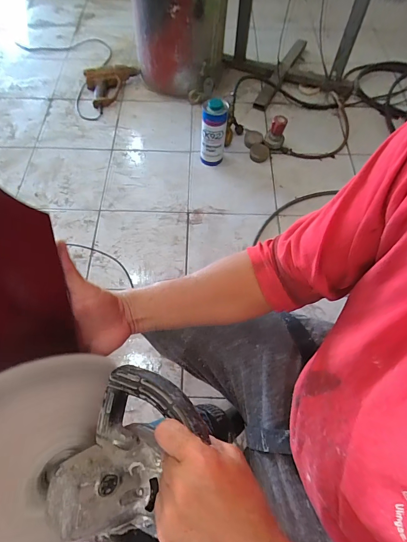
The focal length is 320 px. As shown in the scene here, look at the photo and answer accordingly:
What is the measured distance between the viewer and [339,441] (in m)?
0.35

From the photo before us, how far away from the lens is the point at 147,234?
103.0cm

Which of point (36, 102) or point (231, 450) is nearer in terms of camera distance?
point (231, 450)

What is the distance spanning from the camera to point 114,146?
1.23 metres

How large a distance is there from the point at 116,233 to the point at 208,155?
0.44m

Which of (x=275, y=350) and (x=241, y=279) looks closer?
(x=241, y=279)

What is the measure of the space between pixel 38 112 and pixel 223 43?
0.89m

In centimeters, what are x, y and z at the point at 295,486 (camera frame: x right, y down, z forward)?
(12.8, 29.9, 42.6)

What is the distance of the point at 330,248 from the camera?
0.34 m

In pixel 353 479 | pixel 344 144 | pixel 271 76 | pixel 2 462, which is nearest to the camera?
pixel 2 462

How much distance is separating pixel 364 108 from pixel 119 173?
1.08m

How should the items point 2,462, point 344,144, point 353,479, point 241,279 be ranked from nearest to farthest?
1. point 2,462
2. point 353,479
3. point 241,279
4. point 344,144

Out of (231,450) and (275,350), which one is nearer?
(231,450)

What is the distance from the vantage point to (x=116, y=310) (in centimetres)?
37.3

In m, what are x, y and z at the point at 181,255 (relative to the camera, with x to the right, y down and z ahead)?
(-0.070, -0.047, 0.994)

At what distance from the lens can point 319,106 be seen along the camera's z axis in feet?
4.64

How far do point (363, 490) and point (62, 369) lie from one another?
320mm

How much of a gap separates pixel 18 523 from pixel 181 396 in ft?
0.69

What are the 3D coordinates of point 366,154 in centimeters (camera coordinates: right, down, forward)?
(60.5, -43.1, 125.3)

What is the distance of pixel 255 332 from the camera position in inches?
20.83

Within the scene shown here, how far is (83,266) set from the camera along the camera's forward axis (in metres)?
0.97

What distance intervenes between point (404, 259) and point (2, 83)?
5.549ft

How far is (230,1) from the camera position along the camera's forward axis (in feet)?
5.25
